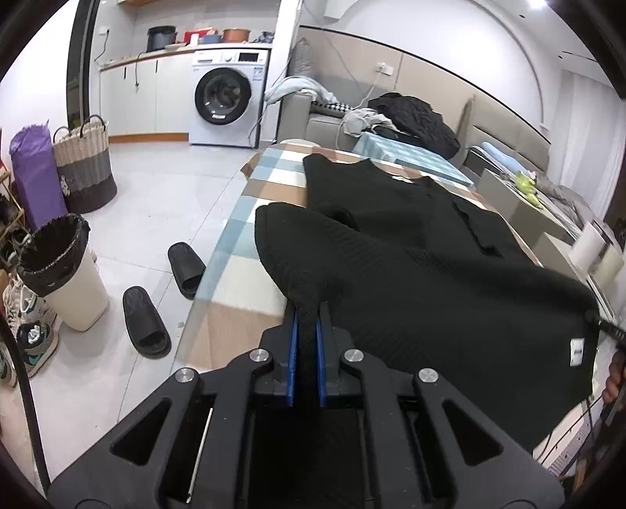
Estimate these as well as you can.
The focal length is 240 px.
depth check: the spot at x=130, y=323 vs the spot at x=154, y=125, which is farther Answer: spot at x=154, y=125
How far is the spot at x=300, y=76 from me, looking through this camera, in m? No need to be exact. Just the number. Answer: 1.7
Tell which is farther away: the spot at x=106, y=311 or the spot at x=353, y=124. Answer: spot at x=353, y=124
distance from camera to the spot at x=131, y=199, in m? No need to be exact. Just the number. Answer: 1.4
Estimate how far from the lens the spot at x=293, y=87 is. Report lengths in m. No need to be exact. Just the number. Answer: 1.7
